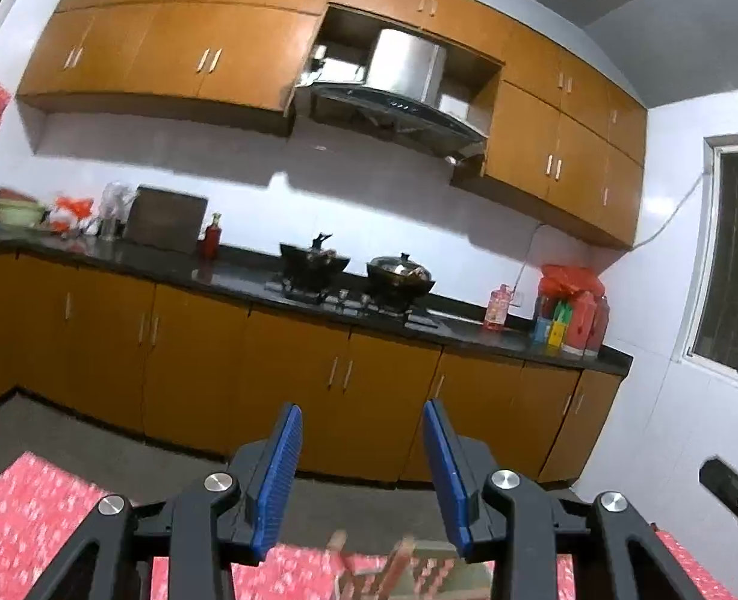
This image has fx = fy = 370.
[request] Find the depth of point (449,339). Answer in a sentence.
[reply] In camera coordinates, point (449,339) has a depth of 1.43 metres.
[request] Find the depth of point (93,219). Answer in a sentence.
[reply] In camera coordinates, point (93,219) has a depth of 1.51 metres.
[request] Find the depth of point (429,79). Answer in a sentence.
[reply] In camera coordinates, point (429,79) has a depth of 1.51 metres.
[request] Find the depth of point (406,233). Answer in a sentence.
[reply] In camera coordinates, point (406,233) has a depth of 1.91 metres.
[request] Find the depth of point (399,235). Answer in a sentence.
[reply] In camera coordinates, point (399,235) has a depth of 1.91 metres.
[request] Find the depth of point (155,119). Answer in a sentence.
[reply] In camera coordinates, point (155,119) has a depth of 1.57 metres.
[request] Find the depth of point (93,96). Answer in a sentence.
[reply] The z-distance from the camera to point (93,96) is 1.22 metres.
[request] Estimate the real-world distance between point (93,219) and point (399,235). Answer in a sentence.
[reply] distance from point (93,219) to point (399,235) is roughly 1.64 metres
